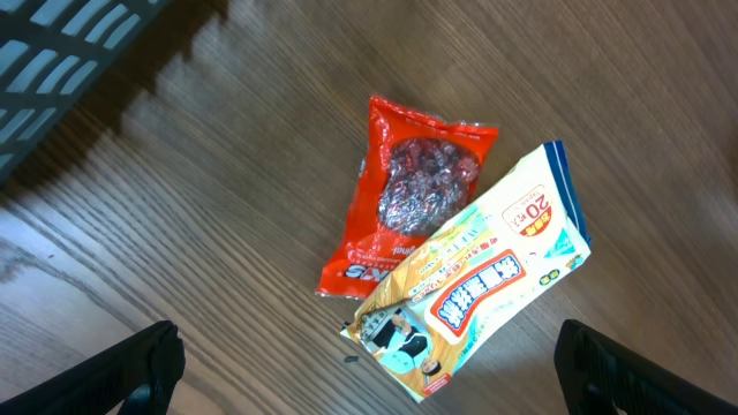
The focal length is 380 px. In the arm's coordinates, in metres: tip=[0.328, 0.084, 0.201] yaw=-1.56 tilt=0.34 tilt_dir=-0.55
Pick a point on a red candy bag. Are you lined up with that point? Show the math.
Red candy bag: pixel (427, 155)
Going straight down, the gripper lands at: (320, 206)
Error right in the image ≈ 0.077 m
Error up in the image ≈ 0.042 m
Image right, in the arm's axes = (cos(yaw), sin(yaw)) = (cos(-1.56), sin(-1.56)) = (0.011, -1.000)
Image up, in the arm's axes = (-sin(yaw), cos(yaw)) = (1.000, 0.011)
Move = error right * image right + error up * image up = 0.077 * (0.011, -1.000) + 0.042 * (1.000, 0.011) = (0.043, -0.077) m
Target = tip + move = (0.328, 0.084) + (0.043, -0.077) = (0.371, 0.007) m
Distance to move = sqrt(0.043^2 + (-0.077)^2) = 0.088 m
Lined up (within 0.02 m)? 0.088 >= 0.02, so no
